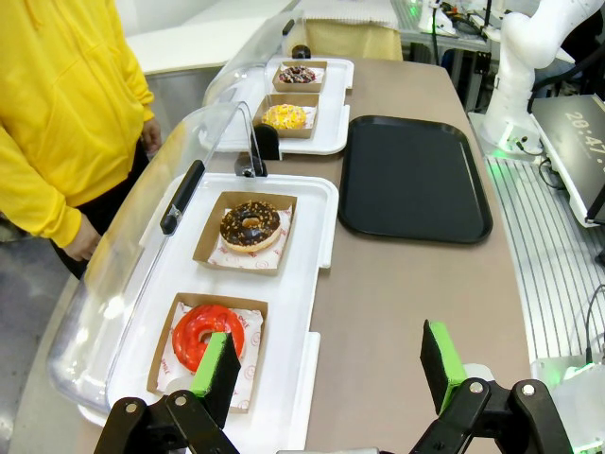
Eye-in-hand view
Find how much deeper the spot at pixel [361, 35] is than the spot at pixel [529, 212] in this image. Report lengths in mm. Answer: roughly 783 millimetres
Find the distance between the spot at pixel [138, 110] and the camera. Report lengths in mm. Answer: roughly 683 millimetres
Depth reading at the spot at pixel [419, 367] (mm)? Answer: roughly 390 millimetres
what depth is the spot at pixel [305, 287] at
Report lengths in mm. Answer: roughly 473 millimetres
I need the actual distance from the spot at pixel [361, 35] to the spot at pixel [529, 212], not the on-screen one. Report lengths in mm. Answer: roughly 1246 millimetres
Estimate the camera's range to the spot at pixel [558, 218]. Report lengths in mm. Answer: roughly 702 millimetres
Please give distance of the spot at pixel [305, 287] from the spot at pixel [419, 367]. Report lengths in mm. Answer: roughly 189 millimetres
